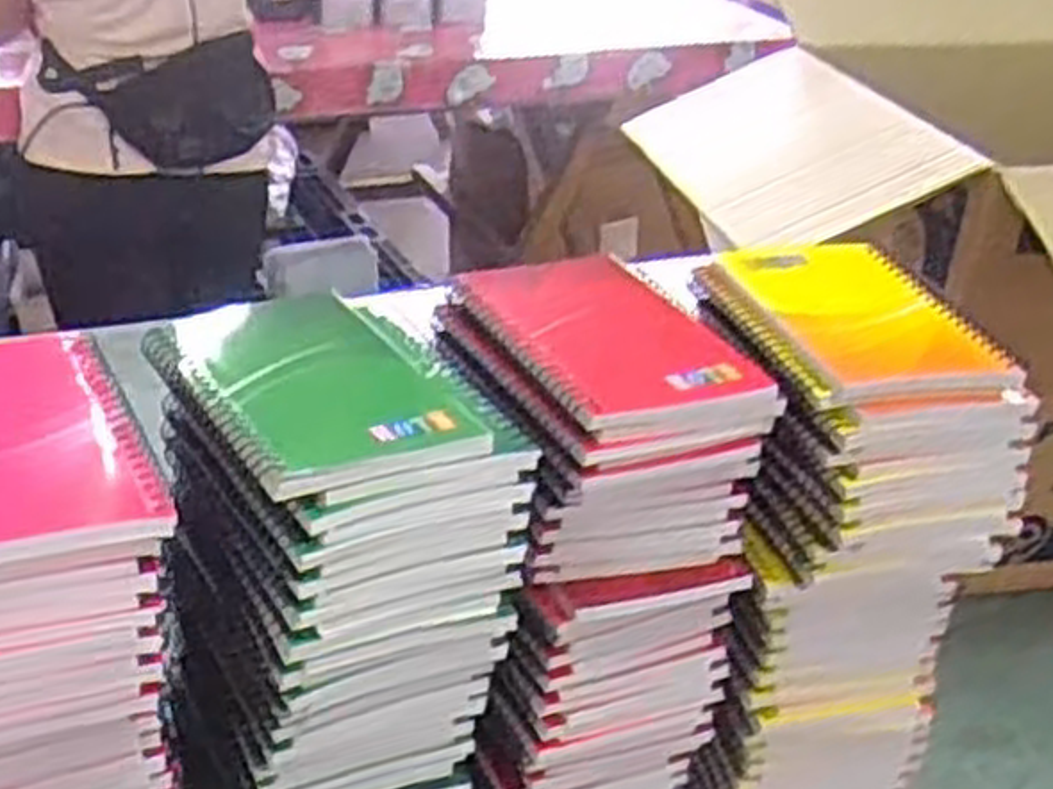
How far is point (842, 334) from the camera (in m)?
0.55
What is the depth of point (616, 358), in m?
0.52
